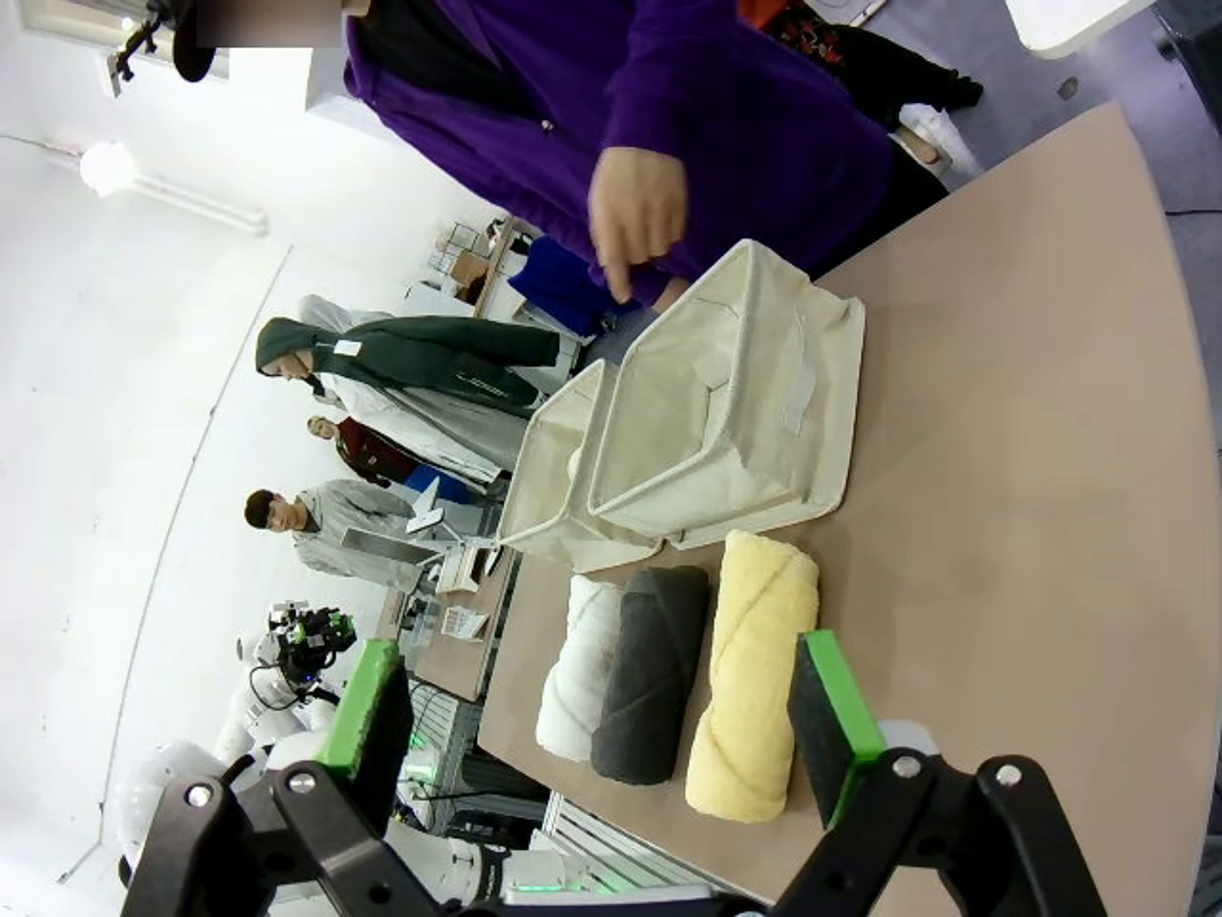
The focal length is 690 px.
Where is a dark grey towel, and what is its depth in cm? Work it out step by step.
Pixel: (663, 610)
Edge pixels: (627, 783), (673, 570)
Span in pixels = √((673 - 627)² + (783 - 570)²) = 218 px
Physical span ≈ 21.1 cm
Distance from the camera = focal length × physical span / span in pixels = 690 × 21.1 / 218 = 66.8 cm
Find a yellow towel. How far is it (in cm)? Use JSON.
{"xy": [770, 581], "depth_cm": 51.1}
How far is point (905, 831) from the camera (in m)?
0.081
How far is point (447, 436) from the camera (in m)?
2.104
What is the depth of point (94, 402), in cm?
443.3
